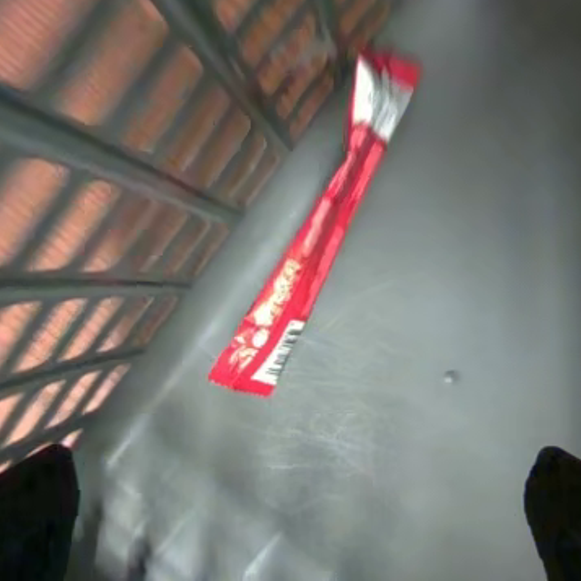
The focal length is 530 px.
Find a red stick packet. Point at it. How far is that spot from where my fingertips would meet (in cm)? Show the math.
Where the fingertips would meet: at (292, 476), depth ~ 9.5 cm
Red stick packet: at (308, 241), depth ~ 22.6 cm
Ahead = object depth - fingertip depth = 22.6 - 9.5 = 13.1 cm
Right of the fingertips ~ 0.6 cm
Down from the fingertips ~ -5.4 cm
Distance = sqrt(ahead**2 + right**2 + down**2) = sqrt(13.1**2 + 0.6**2 + (-5.4)**2) = 14.2 cm
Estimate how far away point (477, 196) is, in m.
0.227
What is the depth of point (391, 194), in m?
0.230
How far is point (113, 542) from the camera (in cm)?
25.0
